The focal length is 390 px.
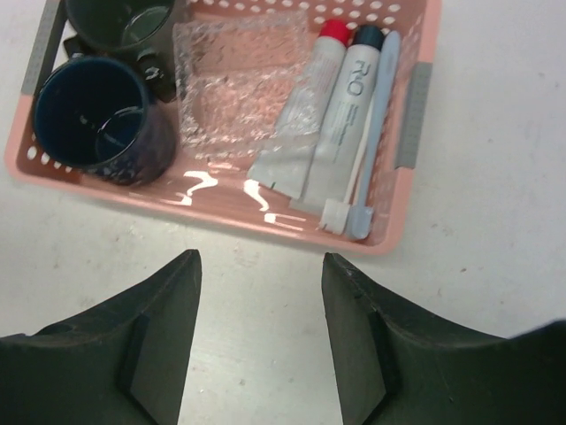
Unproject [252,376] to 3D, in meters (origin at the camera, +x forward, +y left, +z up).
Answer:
(0.338, 0.027, -0.145)

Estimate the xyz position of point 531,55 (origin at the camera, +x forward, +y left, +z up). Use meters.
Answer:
(0.367, -0.235, 0.148)

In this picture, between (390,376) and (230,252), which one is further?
(230,252)

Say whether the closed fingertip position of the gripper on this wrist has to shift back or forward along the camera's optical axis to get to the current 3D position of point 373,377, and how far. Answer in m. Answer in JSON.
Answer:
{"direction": "back", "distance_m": 0.069}

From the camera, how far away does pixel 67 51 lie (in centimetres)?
28.9

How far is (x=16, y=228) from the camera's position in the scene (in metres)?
0.353

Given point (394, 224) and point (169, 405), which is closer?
point (169, 405)

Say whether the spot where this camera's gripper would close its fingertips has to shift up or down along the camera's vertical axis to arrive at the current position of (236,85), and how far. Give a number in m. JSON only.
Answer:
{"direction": "up", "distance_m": 0.121}

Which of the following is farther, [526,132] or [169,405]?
[526,132]

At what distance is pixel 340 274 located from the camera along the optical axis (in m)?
0.116

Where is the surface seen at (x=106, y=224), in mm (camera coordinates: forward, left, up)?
(353, 166, -11)

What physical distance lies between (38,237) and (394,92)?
0.349m

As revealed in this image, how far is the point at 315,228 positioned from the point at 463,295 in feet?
0.471

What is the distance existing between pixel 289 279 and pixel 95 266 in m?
0.180

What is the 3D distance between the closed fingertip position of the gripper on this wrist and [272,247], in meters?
0.202

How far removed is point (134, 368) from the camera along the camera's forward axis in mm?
73

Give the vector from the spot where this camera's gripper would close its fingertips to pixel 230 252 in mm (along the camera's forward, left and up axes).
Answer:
(201, 39, -19)

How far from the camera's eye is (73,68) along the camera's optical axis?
0.929 feet

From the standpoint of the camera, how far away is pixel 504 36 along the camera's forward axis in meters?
0.369

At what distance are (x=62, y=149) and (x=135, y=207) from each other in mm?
85

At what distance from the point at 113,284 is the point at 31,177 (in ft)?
0.399

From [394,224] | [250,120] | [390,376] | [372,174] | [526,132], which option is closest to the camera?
[390,376]

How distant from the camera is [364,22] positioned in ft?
1.113

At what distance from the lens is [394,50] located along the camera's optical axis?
33.2cm

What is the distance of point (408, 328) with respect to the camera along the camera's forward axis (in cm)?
7.6

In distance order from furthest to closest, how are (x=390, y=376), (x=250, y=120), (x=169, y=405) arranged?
(x=250, y=120) → (x=169, y=405) → (x=390, y=376)

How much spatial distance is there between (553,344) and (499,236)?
356 millimetres
